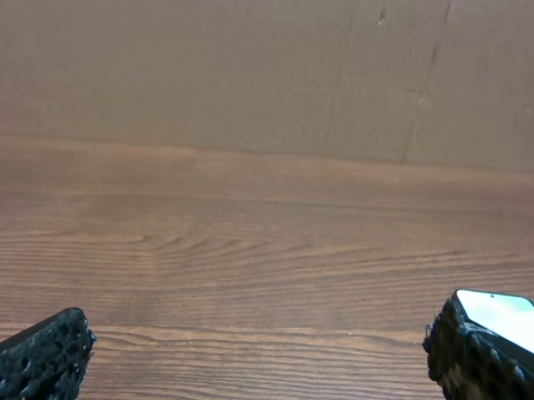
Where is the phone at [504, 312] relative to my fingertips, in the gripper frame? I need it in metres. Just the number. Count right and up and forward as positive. [0.222, -0.169, 0.184]
